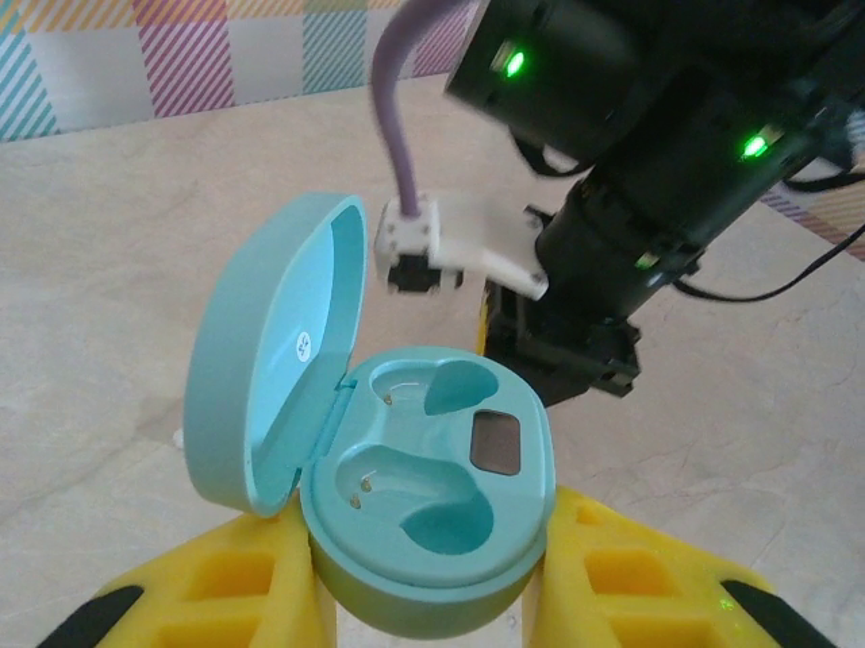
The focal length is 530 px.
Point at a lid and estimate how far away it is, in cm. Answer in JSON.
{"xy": [299, 358], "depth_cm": 9.9}
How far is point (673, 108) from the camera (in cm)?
18.1
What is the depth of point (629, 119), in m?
0.174
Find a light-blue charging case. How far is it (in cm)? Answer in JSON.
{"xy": [425, 519], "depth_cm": 8.1}
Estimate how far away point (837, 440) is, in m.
0.392
